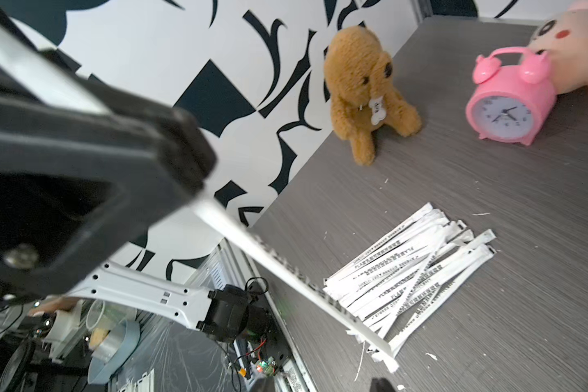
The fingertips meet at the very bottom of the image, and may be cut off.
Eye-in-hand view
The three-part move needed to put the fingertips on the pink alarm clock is 9.7 in to the right, 3.0 in up and 13.5 in forward.
